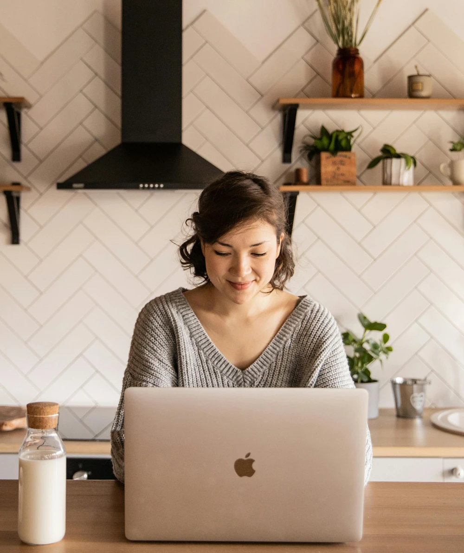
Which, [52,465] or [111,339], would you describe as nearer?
[52,465]

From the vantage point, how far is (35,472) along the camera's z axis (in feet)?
3.09

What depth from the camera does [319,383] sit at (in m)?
1.40

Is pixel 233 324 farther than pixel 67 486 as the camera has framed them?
Yes

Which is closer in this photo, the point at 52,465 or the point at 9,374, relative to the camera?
the point at 52,465

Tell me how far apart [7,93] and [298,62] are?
4.06 ft

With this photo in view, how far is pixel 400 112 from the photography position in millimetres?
2676

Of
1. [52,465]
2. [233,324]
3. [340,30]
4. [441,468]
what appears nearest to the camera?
[52,465]

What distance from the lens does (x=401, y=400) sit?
2467mm

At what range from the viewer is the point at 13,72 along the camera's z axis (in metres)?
2.63

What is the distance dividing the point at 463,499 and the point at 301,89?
193 cm

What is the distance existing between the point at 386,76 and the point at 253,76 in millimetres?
573

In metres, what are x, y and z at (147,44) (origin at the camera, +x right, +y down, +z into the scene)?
(-0.34, -0.93, 2.51)

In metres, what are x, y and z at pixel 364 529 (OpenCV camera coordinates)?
(0.22, 0.42, 1.04)

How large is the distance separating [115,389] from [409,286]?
4.40ft

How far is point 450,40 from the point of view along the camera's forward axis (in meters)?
2.68

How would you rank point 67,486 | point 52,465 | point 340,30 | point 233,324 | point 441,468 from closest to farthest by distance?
point 52,465
point 67,486
point 233,324
point 441,468
point 340,30

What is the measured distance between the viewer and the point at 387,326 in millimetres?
2703

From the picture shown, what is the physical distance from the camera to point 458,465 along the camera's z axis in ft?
7.04

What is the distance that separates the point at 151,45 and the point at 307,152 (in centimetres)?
78

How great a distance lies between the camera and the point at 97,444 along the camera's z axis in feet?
7.02

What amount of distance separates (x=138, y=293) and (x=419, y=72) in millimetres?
1535

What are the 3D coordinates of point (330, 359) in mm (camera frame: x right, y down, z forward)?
(229, 192, 1448)
